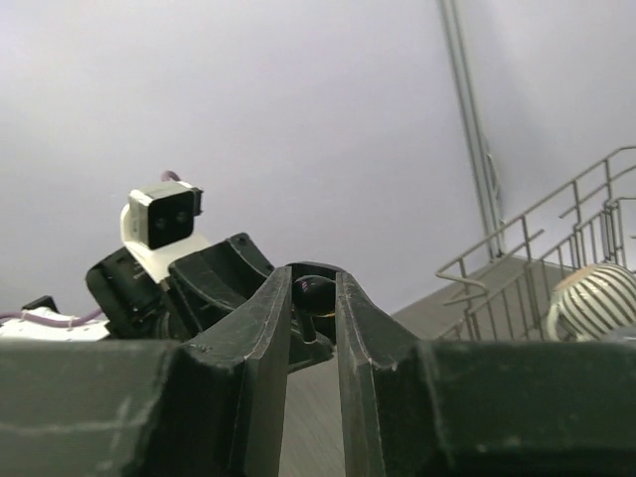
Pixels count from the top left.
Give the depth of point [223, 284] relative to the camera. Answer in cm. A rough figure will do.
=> Approximately 26 centimeters
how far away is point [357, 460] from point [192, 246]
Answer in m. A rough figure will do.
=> Approximately 0.24 meters
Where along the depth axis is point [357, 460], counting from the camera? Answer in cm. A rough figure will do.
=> Approximately 9 centimeters
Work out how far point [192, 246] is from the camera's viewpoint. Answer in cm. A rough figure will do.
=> Approximately 30 centimeters
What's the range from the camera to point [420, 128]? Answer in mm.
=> Approximately 850 millimeters
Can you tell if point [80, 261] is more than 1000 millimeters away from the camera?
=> No
